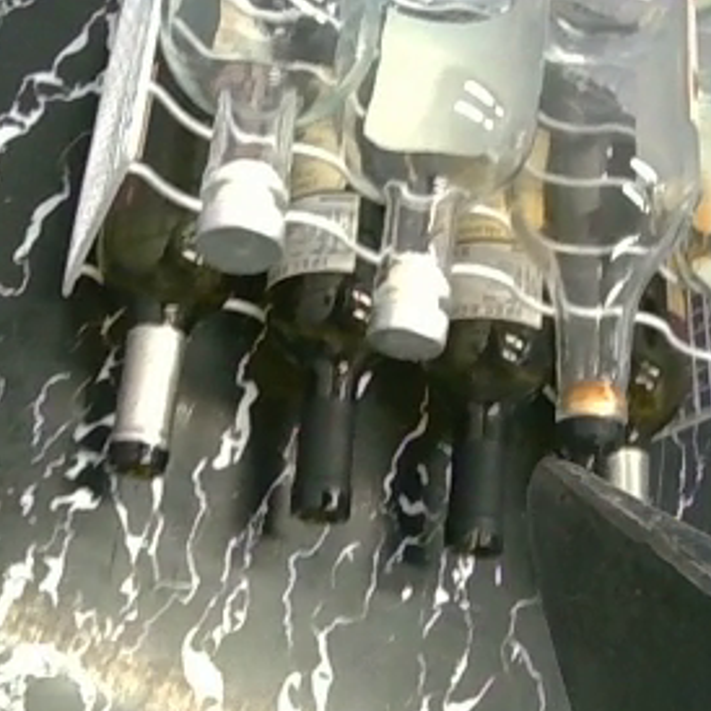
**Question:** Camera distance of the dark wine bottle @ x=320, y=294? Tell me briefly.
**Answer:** The dark wine bottle @ x=320, y=294 lies at roughly 50.7 centimeters from the camera.

